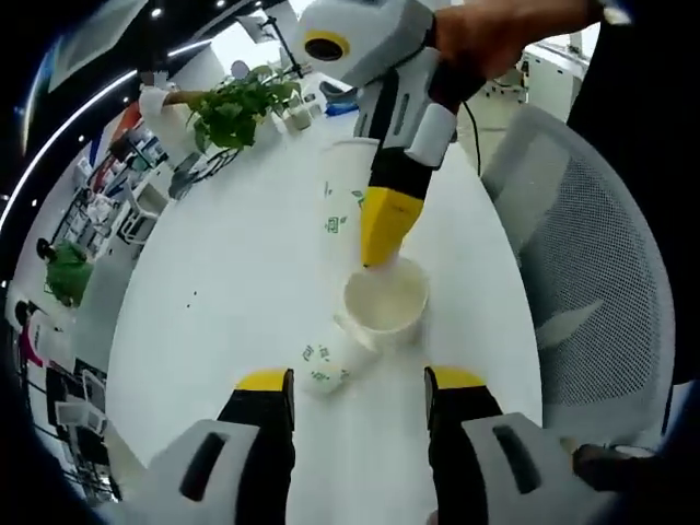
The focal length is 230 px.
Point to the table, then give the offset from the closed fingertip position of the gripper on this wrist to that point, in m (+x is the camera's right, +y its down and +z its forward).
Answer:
(241, 273), offset (-0.213, -0.030, 0.273)

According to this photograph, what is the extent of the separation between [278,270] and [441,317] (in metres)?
0.27

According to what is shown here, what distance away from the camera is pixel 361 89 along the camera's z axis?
14.3cm

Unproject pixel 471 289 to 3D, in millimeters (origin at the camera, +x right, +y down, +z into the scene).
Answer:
(149, 34, 271)

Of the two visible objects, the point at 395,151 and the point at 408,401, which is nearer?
the point at 395,151

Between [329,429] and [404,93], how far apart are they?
0.33 m

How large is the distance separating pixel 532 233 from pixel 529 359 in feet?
0.80

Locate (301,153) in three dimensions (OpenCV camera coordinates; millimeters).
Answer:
(-152, -302, 578)

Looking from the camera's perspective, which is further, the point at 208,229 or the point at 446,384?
the point at 208,229

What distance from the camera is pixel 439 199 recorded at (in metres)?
0.36

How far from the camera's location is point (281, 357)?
292 millimetres

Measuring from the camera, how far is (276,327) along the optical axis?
1.046ft

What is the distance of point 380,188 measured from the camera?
0.373ft

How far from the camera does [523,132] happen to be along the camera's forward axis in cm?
25.0

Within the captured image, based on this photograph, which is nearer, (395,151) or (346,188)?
(395,151)

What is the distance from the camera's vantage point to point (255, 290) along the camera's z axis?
367 mm

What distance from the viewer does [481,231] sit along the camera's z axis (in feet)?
1.01

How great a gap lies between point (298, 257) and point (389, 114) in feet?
0.95
